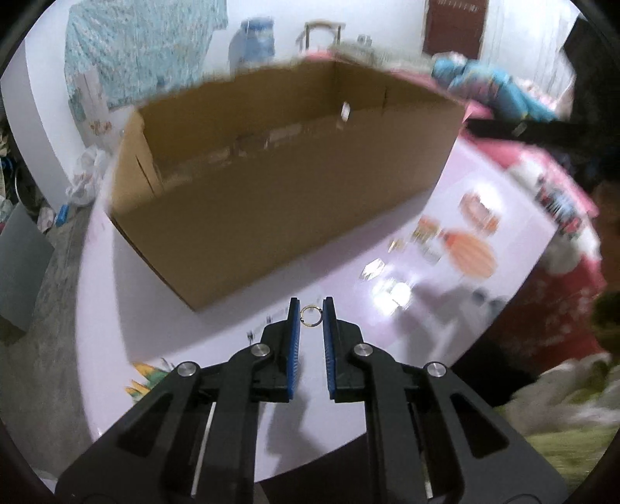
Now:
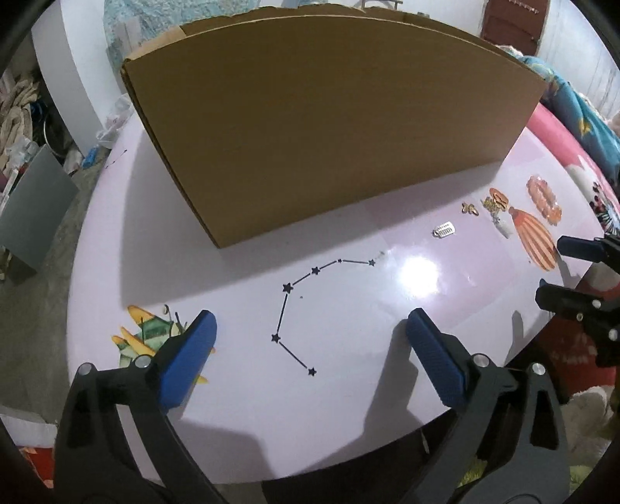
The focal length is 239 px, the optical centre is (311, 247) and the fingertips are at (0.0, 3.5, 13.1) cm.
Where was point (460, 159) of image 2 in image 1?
[389, 199]
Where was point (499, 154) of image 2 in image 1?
[428, 183]
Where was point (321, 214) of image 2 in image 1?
[271, 274]
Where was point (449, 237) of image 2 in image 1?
[379, 274]
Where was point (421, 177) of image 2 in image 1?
[351, 227]
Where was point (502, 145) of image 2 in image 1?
[429, 175]
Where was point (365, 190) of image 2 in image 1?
[302, 250]
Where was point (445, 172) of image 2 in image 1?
[375, 214]
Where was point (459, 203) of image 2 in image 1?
[389, 240]
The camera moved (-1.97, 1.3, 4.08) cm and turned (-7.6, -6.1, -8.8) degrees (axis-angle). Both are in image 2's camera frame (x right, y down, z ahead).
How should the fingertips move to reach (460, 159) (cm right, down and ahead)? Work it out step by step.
Match in image 1: (389, 199)
Lens distortion: too large to triangulate
Depth ≈ 15.3 cm
Right of the camera ≈ 11.8 cm
Down from the camera ≈ -6.9 cm
Offset = (right, down, depth) - fingertips = (11.8, -6.9, 15.3) - (0.0, 3.5, 13.1) = (11.8, -10.4, 2.2) cm
Is that point where the fingertips would close? no
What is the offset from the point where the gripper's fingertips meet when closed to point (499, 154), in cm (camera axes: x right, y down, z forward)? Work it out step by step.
Match in image 1: (428, 183)
Lens distortion: too large to triangulate
Depth ≈ 17.2 cm
Right of the camera ≈ 19.0 cm
Down from the camera ≈ -9.4 cm
Offset = (right, down, depth) - fingertips = (19.0, -9.4, 17.2) - (0.0, 3.5, 13.1) = (19.0, -12.9, 4.1) cm
Is that point where the fingertips would close? no
